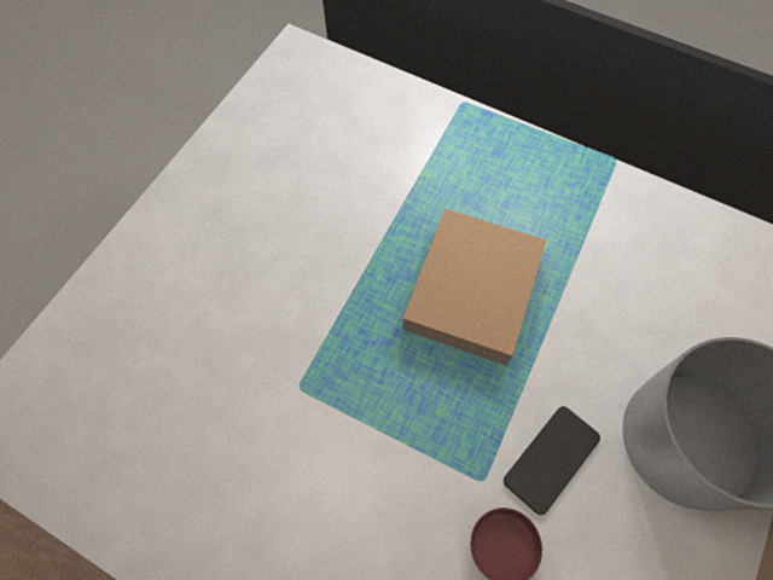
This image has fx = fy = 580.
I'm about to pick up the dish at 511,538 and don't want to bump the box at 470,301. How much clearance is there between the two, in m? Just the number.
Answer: 0.211
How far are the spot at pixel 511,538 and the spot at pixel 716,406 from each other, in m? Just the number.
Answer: 0.375
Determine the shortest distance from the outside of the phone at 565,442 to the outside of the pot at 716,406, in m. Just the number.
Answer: 0.035
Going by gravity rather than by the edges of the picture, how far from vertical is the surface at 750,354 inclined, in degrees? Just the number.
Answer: 1
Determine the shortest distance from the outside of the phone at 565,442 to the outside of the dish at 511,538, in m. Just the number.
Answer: 0.018
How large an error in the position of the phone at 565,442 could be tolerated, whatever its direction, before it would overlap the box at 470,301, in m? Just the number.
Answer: 0.099
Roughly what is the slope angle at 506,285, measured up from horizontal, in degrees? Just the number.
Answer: 0
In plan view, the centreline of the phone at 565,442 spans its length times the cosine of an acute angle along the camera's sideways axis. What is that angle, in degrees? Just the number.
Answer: 48
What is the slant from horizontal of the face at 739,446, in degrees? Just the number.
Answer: 0
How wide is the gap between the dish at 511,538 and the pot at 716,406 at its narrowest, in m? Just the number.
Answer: 0.173
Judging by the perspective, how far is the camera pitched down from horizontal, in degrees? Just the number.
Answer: 66
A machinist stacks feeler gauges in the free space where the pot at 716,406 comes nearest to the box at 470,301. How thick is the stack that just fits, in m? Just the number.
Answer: 0.184
